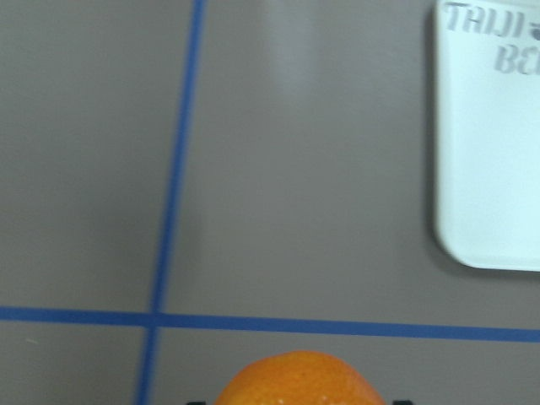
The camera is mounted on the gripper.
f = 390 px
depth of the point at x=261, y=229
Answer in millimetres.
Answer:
The depth is 308 mm.
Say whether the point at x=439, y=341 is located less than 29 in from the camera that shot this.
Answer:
yes
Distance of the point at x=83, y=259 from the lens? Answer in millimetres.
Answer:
Looks like 292 mm.
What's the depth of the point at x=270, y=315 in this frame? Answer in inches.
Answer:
Around 11.6 in.
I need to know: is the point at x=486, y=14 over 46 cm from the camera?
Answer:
no
